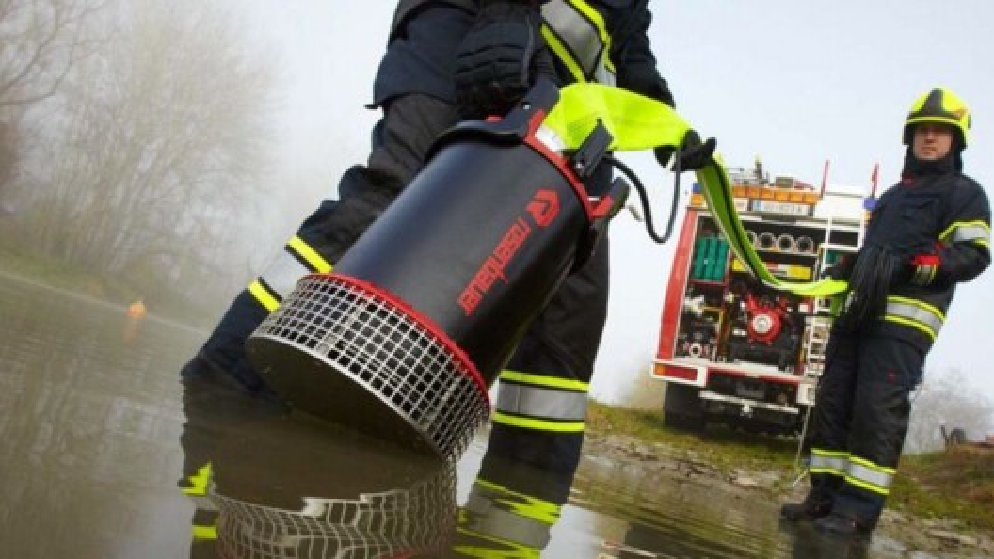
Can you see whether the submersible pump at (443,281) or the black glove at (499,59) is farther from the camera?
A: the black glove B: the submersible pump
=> A: the black glove
